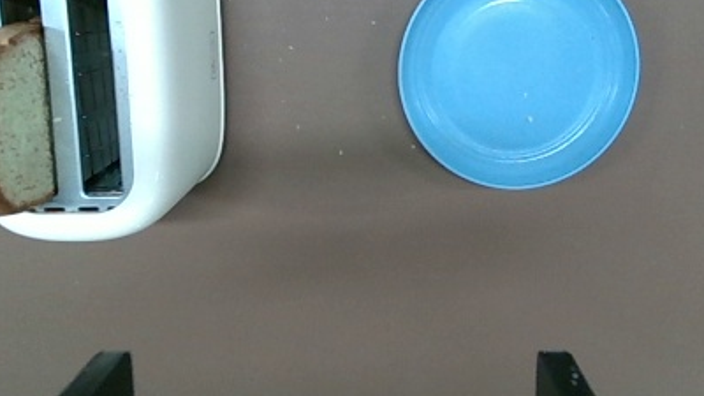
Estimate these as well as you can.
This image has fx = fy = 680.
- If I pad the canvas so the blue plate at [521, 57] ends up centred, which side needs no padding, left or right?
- Left.
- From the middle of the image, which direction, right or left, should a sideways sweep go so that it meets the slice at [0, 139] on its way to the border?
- Left.
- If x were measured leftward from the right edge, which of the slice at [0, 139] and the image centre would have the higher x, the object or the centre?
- The object.
